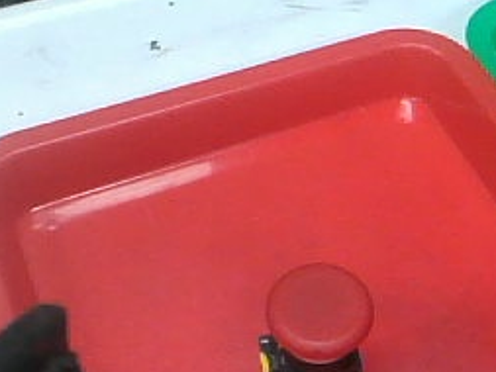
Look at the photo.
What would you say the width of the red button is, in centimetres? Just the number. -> 4
